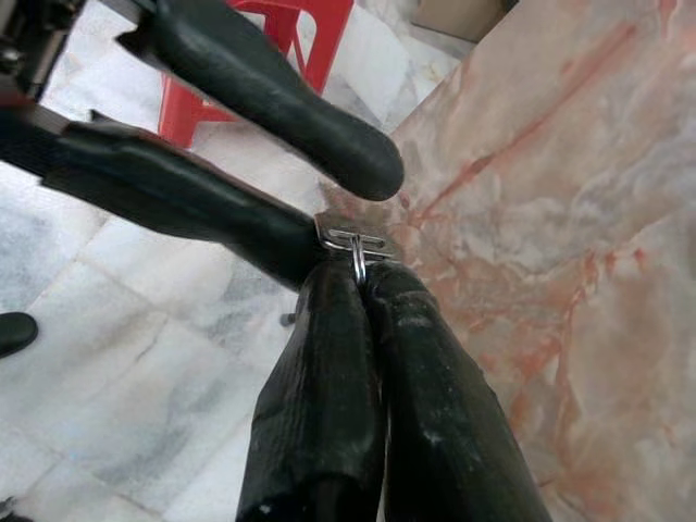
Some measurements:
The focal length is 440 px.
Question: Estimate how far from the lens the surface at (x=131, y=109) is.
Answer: 961 mm

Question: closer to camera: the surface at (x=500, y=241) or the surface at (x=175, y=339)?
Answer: the surface at (x=500, y=241)

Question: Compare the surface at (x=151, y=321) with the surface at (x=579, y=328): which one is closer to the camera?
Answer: the surface at (x=579, y=328)

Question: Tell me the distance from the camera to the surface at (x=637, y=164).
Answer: 360 mm

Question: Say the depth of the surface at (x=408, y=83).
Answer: 1345 mm

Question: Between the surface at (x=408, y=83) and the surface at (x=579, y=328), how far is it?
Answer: 1117 mm

